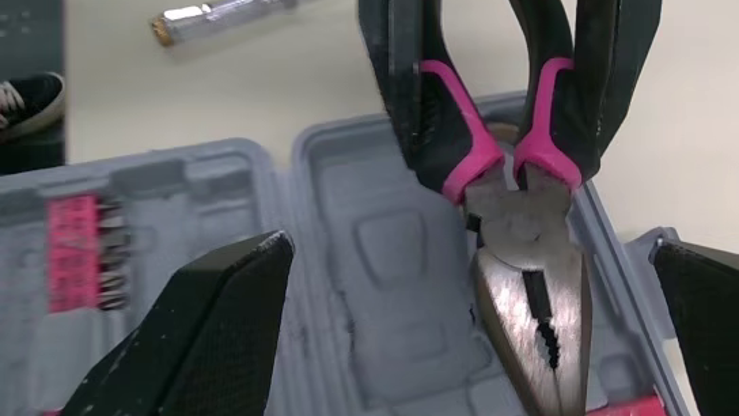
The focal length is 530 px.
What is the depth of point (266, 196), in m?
0.207
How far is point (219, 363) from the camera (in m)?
0.068
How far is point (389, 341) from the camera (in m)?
0.206
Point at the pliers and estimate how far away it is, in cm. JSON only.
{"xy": [530, 272], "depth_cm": 11.6}
